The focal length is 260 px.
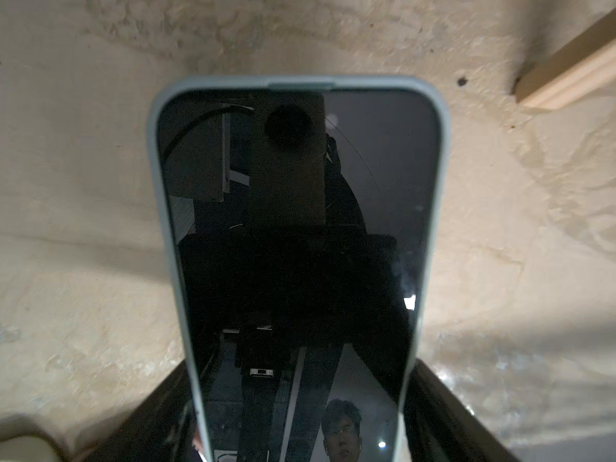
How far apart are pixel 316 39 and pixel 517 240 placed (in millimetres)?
122

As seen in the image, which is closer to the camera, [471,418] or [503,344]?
[471,418]

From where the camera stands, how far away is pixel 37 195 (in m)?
0.10

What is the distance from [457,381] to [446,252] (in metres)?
0.07

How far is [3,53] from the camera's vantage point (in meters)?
0.09

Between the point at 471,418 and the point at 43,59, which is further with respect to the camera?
the point at 43,59

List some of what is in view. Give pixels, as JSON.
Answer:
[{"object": "grey-cased phone", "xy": [297, 239]}]

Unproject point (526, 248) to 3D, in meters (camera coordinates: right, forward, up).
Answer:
(0.103, 0.124, -0.008)

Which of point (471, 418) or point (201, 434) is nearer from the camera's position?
point (471, 418)

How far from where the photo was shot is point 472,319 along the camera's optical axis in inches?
5.09

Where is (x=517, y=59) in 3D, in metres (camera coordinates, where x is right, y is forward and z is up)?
(0.085, 0.105, 0.066)

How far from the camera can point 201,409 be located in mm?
98

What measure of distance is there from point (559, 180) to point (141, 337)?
0.20 meters

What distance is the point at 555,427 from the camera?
0.485ft

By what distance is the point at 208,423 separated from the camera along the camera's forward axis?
104 mm

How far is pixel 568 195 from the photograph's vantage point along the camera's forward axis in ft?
0.40

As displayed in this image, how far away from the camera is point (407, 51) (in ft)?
0.33

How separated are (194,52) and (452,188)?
11.6 centimetres
